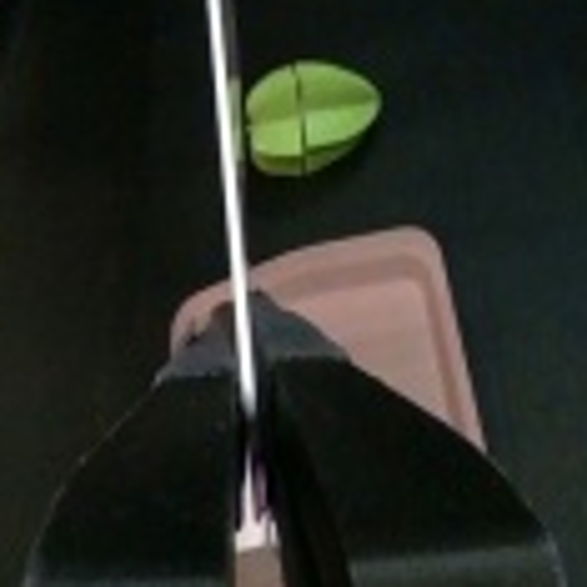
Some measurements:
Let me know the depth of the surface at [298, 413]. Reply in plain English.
From the viewpoint of this photo, the surface at [298, 413] is 10.4 centimeters away.

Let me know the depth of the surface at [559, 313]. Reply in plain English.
From the viewpoint of this photo, the surface at [559, 313] is 37.8 centimeters away.

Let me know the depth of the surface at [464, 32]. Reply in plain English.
From the viewpoint of this photo, the surface at [464, 32] is 46.5 centimeters away.

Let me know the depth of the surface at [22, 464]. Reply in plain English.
From the viewpoint of this photo, the surface at [22, 464] is 41.5 centimeters away.

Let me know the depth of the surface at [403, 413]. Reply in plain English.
From the viewpoint of this photo, the surface at [403, 413] is 10.3 centimeters away.

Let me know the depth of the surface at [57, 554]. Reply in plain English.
From the viewpoint of this photo, the surface at [57, 554] is 7.6 centimeters away.

